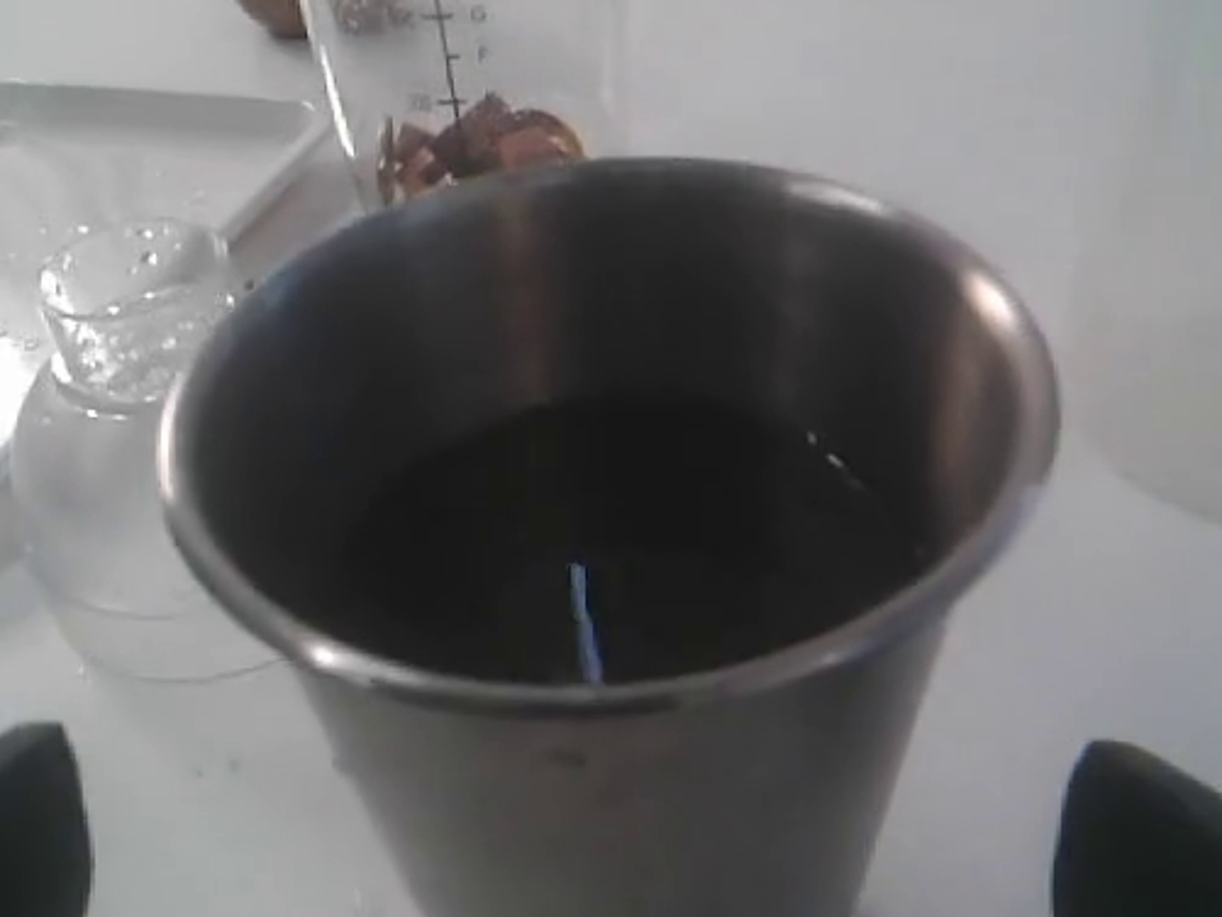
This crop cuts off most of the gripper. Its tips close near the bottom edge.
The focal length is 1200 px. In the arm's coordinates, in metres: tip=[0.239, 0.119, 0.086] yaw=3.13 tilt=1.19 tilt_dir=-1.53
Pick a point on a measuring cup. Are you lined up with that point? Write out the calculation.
Measuring cup: pixel (450, 91)
Spot straight below the gripper: (578, 872)
Gap right in the image ≈ -0.031 m
Gap up in the image ≈ 0.233 m
Image right, in the arm's axes = (cos(yaw), sin(yaw)) = (cos(3.13), sin(3.13)) = (-1.000, 0.012)
Image up, in the arm's axes = (-sin(yaw), cos(yaw)) = (-0.012, -1.000)
Move = gap right × image right + gap up × image up = -0.031 × (-1.000, 0.012) + 0.233 × (-0.012, -1.000) = (0.028, -0.233) m
New position = tip + move = (0.239, 0.119) + (0.028, -0.233) = (0.267, -0.114) m
Length of the move = √(0.028² + (-0.233)²) = 0.235 m
Lined up (within 0.02 m)? 0.235 ≥ 0.02, so no
